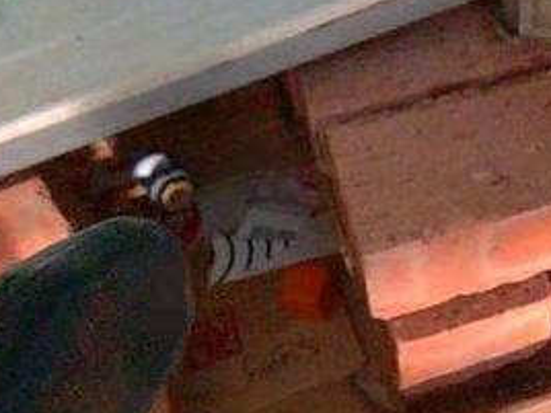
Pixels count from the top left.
Looking at this photo, is the spot at pixel (72, 9) farther from the camera than the bricks at pixel (525, 206)?
Yes.
Say whether the spot at pixel (486, 111) is located less than 29 inches from the camera that shot this.
Yes.
What's the distance to the spot at pixel (181, 181) from the camera position, in inches?
26.3
Say how far the spot at pixel (547, 253) is from the bricks at pixel (525, 206). (in inches)
1.6
